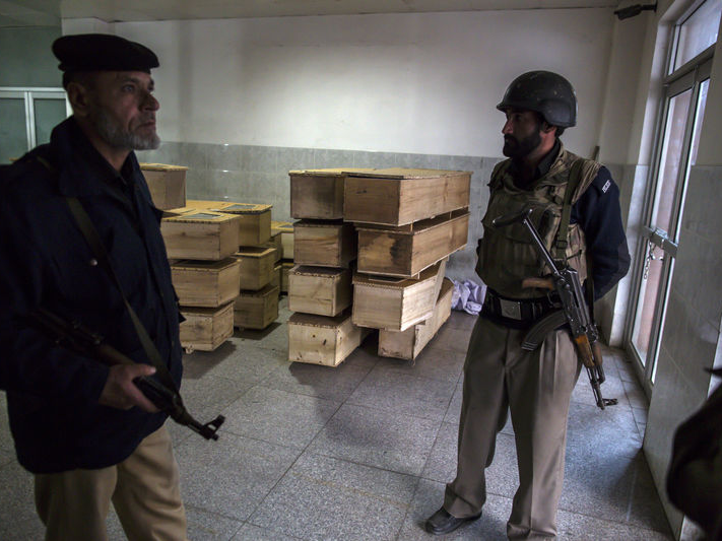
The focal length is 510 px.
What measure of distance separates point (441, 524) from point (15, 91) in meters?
8.39

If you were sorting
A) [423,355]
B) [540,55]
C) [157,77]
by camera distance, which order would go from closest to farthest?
[423,355] < [540,55] < [157,77]

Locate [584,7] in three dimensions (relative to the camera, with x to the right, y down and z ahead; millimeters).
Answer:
(2348, -2768, 5419)

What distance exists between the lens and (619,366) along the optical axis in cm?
436

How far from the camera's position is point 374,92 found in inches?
244

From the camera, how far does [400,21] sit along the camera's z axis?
5961mm

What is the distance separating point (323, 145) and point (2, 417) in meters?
4.54

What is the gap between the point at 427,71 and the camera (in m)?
5.97

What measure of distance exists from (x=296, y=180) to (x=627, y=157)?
3.41 meters

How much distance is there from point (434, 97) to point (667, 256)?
3.30m

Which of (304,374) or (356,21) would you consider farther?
(356,21)

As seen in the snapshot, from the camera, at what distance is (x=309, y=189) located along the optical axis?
3754 millimetres

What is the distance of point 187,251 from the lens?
398cm

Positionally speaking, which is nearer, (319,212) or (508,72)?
(319,212)

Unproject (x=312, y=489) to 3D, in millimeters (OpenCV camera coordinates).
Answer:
(-246, 1101, 2556)

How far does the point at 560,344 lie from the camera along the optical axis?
2092mm

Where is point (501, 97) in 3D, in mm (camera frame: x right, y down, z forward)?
(1573, -1941, 5769)

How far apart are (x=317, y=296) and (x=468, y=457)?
1.90 meters

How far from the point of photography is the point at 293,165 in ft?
21.6

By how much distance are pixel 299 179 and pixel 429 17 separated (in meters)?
3.30

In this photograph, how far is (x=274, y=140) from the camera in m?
6.61

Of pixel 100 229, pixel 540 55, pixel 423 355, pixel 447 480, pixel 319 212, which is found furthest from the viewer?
pixel 540 55
